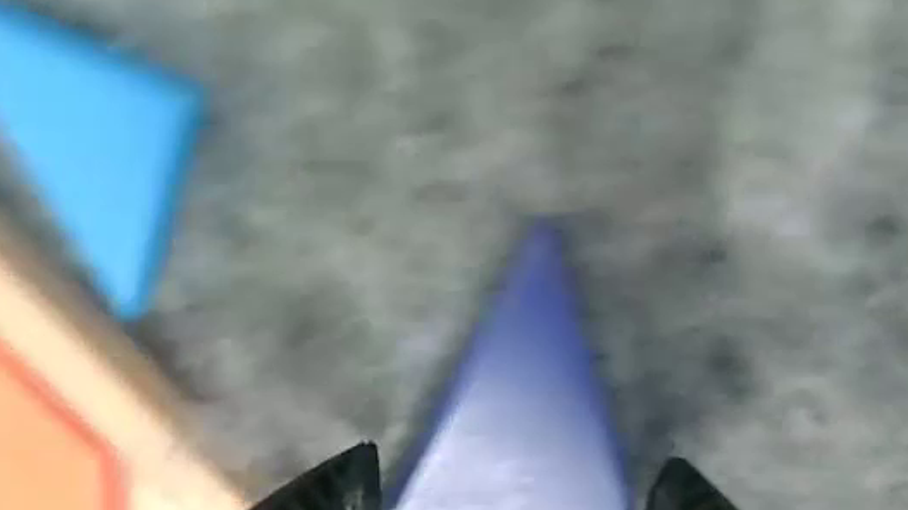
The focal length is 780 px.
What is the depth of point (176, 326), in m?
0.120
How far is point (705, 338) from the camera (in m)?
0.112
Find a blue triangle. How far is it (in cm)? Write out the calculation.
Pixel: (97, 121)
Endpoints: (17, 157), (154, 67)
Size in pixels = sqrt((154 - 17)**2 + (157 - 67)**2) = 164 px
True size ~ 2.2 cm
Distance = focal length * true size / size in pixels = 780 * 2.2 / 164 = 10.5 cm
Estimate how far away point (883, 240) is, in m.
0.104
